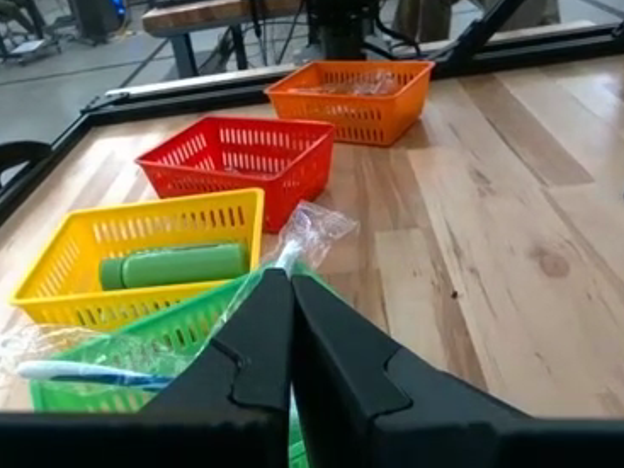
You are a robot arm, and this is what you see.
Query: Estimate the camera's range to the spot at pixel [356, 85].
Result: About 67.1 centimeters
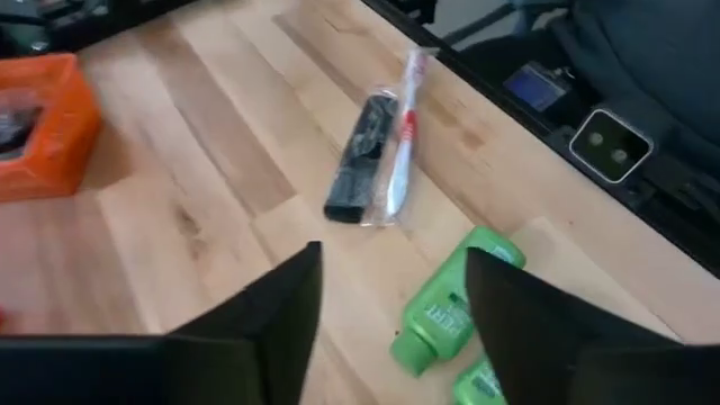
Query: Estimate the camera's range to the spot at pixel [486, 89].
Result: About 33.5 centimeters
